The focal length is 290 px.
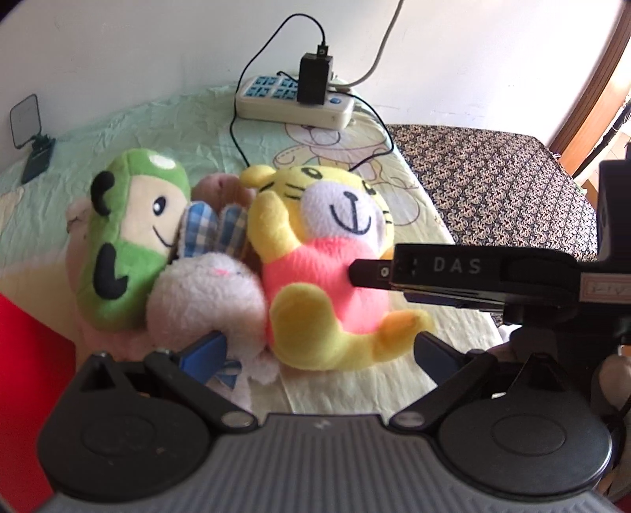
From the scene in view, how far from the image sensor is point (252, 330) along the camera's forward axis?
0.155 m

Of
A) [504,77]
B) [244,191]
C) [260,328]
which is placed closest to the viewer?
[260,328]

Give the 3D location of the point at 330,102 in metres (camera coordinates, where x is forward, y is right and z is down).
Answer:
(0.360, 0.006, -0.219)

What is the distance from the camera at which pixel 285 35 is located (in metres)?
0.385

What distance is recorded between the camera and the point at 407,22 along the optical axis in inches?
15.82

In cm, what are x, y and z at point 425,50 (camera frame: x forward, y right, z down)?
(46.6, 20.5, -43.7)

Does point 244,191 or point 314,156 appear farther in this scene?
point 314,156

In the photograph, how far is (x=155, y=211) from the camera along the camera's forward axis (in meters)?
0.163

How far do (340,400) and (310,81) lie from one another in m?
0.354

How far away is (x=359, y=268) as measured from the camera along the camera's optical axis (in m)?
0.181

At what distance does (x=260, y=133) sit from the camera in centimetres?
36.1

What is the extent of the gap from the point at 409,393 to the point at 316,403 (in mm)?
76

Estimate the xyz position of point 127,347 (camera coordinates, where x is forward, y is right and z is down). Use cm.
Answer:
(15.9, -13.4, 5.8)

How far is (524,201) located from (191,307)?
0.706 meters

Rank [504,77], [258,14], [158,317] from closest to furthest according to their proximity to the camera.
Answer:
[158,317] → [258,14] → [504,77]

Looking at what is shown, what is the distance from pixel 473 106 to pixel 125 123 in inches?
31.07

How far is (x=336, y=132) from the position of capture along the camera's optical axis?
0.378m

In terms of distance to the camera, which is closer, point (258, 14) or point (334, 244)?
point (334, 244)

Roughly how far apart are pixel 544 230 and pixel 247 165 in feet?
2.060

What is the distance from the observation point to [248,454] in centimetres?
4.8

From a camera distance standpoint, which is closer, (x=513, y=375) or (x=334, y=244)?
(x=513, y=375)

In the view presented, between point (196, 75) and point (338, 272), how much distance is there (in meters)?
0.451

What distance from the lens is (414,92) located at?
562 millimetres
